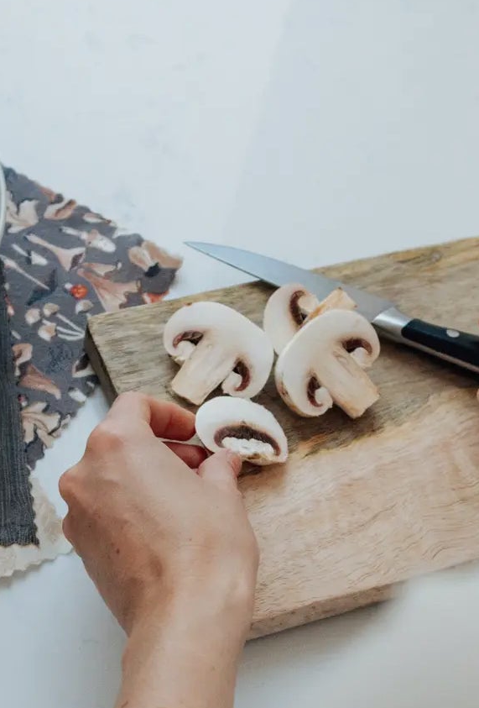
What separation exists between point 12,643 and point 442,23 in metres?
0.71

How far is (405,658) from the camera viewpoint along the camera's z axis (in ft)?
0.92

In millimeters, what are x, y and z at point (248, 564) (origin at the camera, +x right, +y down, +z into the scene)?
(5, 112, 661)

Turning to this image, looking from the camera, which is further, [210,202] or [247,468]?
[210,202]

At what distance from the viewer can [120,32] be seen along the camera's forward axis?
1.04m

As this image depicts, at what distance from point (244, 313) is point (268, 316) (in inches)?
1.2

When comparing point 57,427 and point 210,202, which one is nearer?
point 57,427

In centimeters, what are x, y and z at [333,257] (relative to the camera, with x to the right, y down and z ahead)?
(7, -7, 93)

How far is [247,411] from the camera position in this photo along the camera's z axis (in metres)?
0.74

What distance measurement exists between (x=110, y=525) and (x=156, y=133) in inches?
15.8

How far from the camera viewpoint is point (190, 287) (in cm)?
87

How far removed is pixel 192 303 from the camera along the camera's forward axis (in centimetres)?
81

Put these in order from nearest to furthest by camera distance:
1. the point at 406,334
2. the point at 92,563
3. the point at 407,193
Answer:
the point at 92,563 < the point at 406,334 < the point at 407,193

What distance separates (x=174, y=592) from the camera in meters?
0.63

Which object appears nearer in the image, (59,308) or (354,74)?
(59,308)

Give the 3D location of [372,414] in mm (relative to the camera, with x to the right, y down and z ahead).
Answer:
(83, 38, 790)

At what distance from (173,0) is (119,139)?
188mm

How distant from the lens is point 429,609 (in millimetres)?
284

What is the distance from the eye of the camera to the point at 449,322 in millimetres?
862

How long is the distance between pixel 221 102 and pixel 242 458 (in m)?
0.38

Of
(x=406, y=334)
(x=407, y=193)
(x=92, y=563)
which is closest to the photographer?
(x=92, y=563)

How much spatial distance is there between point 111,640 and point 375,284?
0.32 meters

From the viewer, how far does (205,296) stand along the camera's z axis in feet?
2.72
